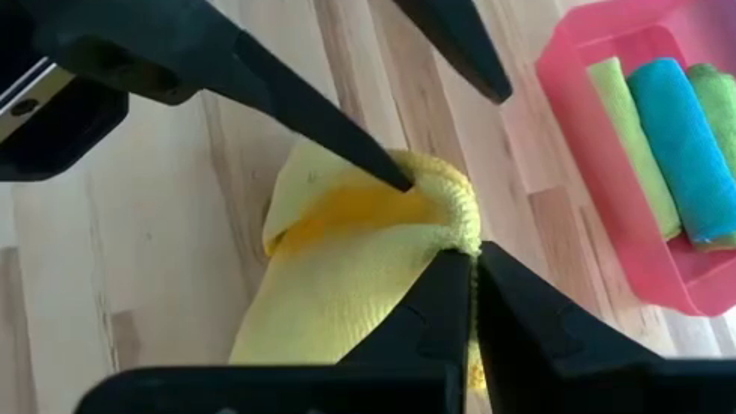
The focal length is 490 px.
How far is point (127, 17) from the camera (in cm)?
10.6
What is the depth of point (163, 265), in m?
0.324
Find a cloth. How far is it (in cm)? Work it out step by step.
Pixel: (605, 73)
Endpoints: (601, 62), (679, 232)
Size in the image = sqrt((679 - 601)^2 + (232 - 62)^2) = 187 px
True size ≈ 15.8 cm
Distance from the camera = focal length * true size / size in the image = 490 * 15.8 / 187 = 41.4 cm
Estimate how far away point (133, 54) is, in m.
0.110
